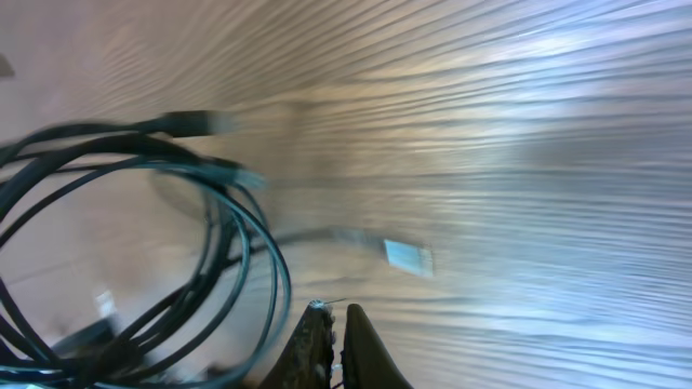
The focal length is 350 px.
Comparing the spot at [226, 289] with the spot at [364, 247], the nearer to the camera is the spot at [364, 247].
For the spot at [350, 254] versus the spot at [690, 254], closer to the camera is the spot at [690, 254].
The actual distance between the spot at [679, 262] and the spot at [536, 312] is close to 7.8 cm.
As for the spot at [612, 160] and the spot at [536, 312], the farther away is the spot at [536, 312].
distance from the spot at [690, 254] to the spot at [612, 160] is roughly 5.7 cm
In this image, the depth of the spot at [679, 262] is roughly 17.2 cm.
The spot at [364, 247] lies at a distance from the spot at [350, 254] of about 1.8 cm.
